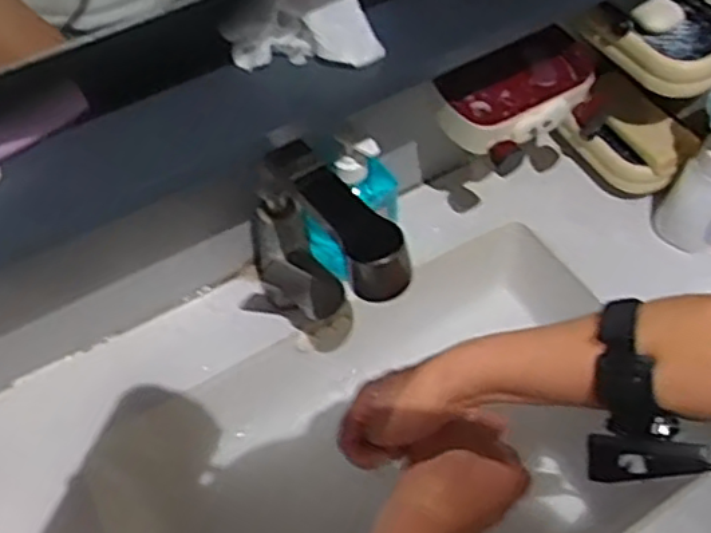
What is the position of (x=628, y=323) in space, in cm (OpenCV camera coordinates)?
(16.8, 3.5, 48.2)

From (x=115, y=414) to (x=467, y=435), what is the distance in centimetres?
34.6

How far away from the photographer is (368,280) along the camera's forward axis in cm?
56.6

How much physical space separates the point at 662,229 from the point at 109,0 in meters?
0.631

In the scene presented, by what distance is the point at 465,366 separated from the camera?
53.9 cm

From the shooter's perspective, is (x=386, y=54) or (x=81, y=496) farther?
(x=81, y=496)

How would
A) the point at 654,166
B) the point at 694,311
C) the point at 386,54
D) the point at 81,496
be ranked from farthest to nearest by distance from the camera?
the point at 654,166
the point at 81,496
the point at 386,54
the point at 694,311

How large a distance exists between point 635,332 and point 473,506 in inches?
6.86

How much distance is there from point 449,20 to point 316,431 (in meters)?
0.489

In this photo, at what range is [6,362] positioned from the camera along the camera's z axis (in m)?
0.783

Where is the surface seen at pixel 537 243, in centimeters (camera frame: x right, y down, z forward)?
(20.0, -2.6, 86.3)

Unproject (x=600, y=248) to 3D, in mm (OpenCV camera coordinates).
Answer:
(268, -20, 858)

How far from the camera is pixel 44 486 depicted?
0.730m

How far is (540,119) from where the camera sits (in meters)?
0.718

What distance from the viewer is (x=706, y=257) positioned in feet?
2.750

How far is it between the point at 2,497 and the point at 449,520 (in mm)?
419

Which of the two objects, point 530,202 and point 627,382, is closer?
point 627,382

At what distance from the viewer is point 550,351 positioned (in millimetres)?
514

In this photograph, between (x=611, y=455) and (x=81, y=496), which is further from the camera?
(x=81, y=496)

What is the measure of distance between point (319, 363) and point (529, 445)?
241mm

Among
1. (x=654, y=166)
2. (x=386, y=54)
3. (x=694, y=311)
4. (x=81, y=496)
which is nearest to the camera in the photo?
(x=694, y=311)

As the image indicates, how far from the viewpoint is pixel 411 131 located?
0.859 meters

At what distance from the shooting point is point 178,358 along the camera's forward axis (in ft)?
2.593
